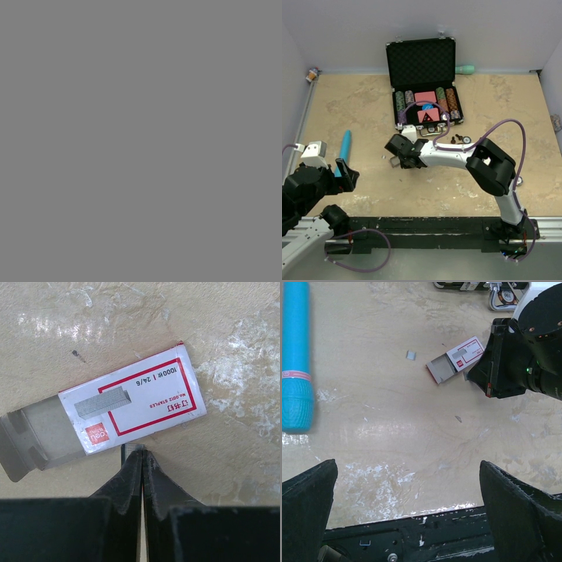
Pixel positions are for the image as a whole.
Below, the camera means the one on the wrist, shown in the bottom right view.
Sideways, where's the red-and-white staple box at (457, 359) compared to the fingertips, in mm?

right: 65 mm

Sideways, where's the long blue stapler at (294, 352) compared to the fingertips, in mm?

left: 147 mm

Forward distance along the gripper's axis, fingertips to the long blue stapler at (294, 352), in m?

0.19 m

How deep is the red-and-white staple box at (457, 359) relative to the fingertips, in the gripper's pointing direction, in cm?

26 cm

